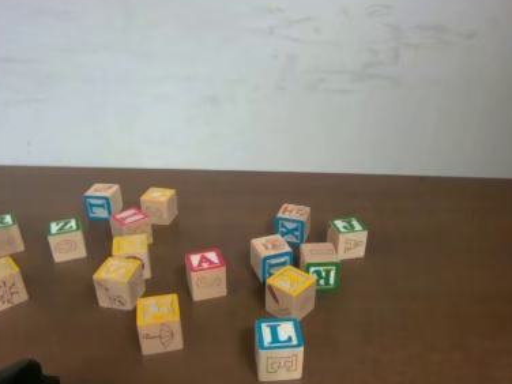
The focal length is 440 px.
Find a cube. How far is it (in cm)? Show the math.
Location: (277, 332)
Endpoints: (279, 319), (279, 380)
Apparent size = 380 - 319 = 61 px
Real size ~ 4.2 cm
Distance from the camera = focal length * real size / apparent size = 440 * 4.2 / 61 = 30.3 cm
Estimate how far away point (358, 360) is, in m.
0.324
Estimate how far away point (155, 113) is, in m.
0.595
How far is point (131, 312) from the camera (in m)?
0.365
